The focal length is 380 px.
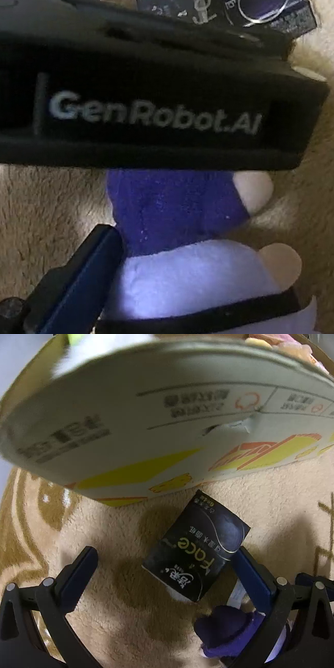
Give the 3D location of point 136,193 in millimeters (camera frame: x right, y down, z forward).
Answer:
(-9, 8, 114)

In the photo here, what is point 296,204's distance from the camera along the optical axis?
120 mm

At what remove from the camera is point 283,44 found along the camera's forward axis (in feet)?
0.376

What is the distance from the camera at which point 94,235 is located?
109 millimetres

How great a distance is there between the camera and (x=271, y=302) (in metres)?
0.091

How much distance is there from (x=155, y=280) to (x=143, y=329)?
0.014 metres

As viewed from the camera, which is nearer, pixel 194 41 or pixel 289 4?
pixel 194 41

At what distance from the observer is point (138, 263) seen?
0.104 m

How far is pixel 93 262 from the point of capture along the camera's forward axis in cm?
10.0

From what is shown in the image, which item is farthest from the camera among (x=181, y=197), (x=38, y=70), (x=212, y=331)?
(x=181, y=197)

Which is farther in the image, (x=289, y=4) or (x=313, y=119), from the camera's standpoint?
(x=289, y=4)

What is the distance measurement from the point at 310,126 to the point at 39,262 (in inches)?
5.86

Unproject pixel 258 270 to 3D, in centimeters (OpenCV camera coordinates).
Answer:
(2.3, 2.8, 9.6)

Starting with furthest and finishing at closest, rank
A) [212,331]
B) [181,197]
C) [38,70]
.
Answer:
[181,197]
[212,331]
[38,70]

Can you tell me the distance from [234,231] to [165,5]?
0.092 m

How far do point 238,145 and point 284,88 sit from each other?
0.014m

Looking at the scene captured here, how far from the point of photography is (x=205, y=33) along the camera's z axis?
77mm

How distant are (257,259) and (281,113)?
0.047 meters

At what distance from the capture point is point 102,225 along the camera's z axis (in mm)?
113

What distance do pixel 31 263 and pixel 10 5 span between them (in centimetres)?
14.6

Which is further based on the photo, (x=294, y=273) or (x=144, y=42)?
(x=294, y=273)

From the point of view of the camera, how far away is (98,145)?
0.060m

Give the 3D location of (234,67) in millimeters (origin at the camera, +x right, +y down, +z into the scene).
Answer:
(12, -17, 64)
